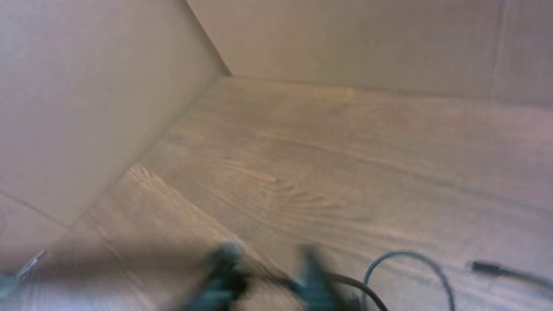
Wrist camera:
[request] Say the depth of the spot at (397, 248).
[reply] 34.4 centimeters
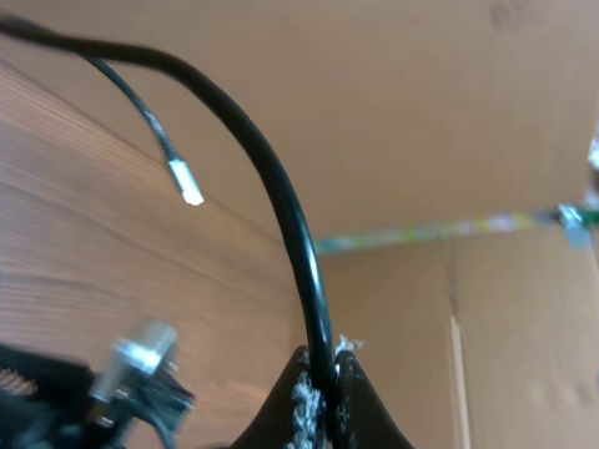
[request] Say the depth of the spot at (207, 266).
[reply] 86.6 centimeters
